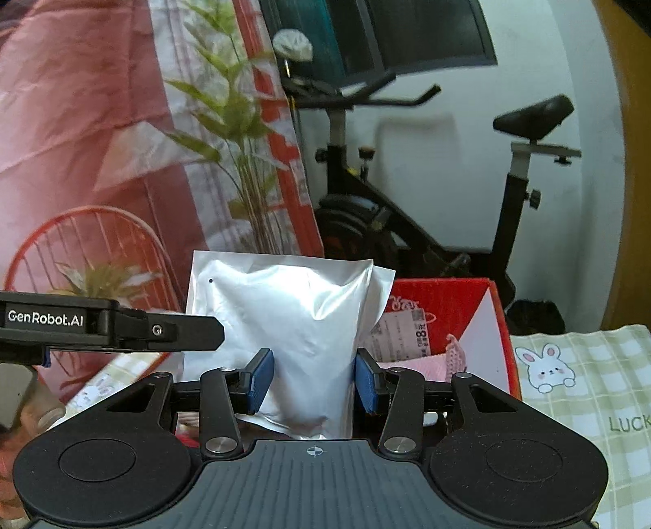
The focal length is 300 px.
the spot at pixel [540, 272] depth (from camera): 91.0 centimeters
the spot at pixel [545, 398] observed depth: 24.8 centimeters
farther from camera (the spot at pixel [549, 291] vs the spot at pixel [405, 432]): the spot at pixel [549, 291]
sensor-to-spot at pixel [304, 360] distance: 13.7 centimeters
